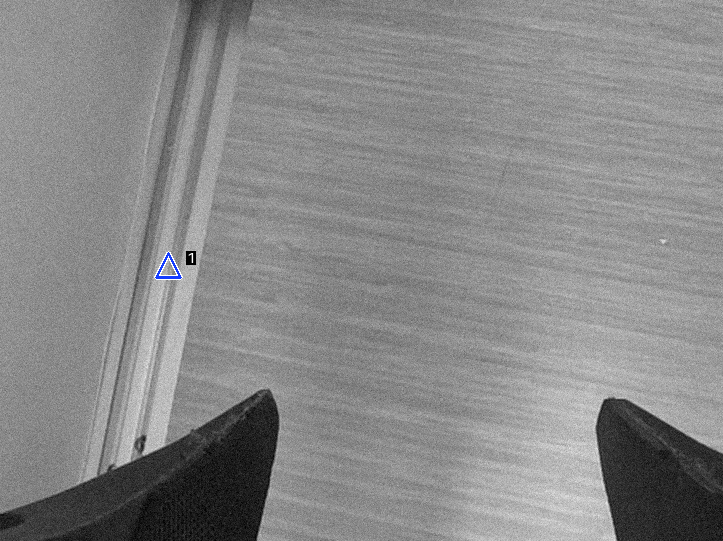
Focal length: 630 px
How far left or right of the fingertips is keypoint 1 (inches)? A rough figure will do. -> 7 inches left
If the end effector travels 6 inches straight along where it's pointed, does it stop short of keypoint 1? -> yes
